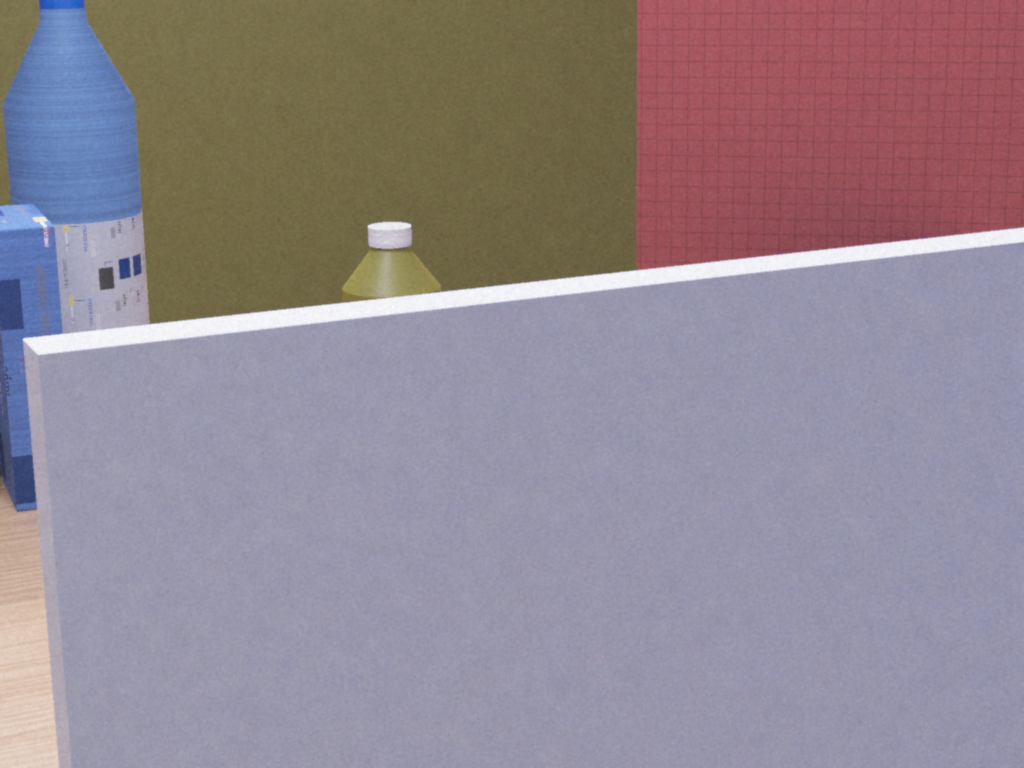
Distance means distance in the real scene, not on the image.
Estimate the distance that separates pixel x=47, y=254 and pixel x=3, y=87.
About 0.61 m.
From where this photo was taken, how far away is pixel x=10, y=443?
About 1.13 m.
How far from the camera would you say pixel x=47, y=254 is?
About 1.10 m.
